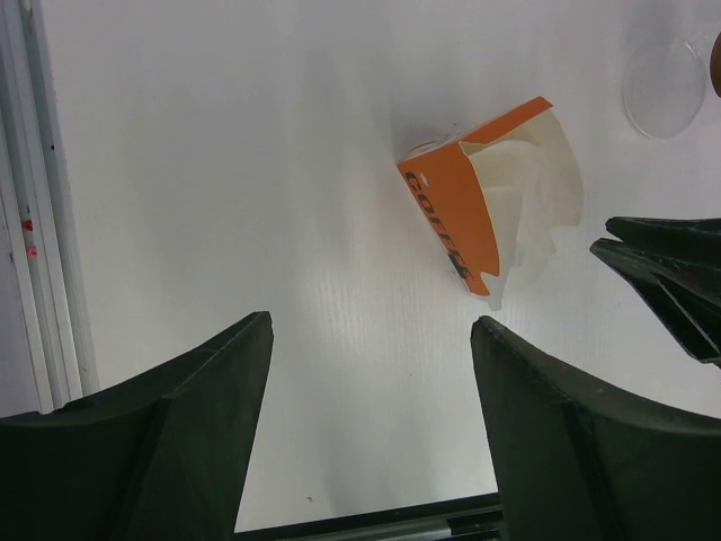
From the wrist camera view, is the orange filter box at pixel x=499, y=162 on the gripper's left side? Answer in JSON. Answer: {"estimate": false}
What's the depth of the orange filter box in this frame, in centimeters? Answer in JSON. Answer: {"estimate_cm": 24.0}
